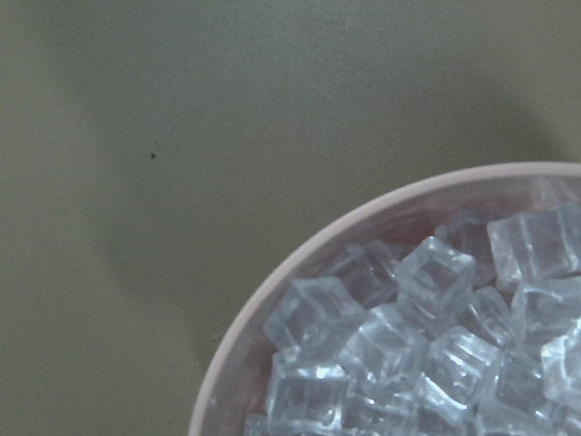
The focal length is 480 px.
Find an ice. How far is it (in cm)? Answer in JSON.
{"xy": [535, 245], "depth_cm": 16.2}
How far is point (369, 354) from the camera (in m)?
0.164
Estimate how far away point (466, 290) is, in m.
0.167
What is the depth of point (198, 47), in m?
0.232
